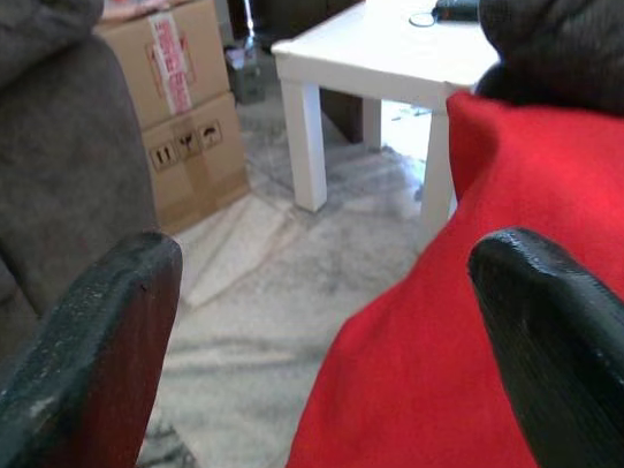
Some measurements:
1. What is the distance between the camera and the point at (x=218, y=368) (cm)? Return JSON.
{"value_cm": 73.5}
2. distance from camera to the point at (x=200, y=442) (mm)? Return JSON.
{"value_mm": 651}
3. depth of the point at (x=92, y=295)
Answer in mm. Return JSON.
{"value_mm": 67}
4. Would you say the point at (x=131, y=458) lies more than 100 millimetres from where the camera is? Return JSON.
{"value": false}
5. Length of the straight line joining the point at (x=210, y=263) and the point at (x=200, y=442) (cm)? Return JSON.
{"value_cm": 34.4}
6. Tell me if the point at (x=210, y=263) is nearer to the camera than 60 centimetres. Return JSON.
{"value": false}
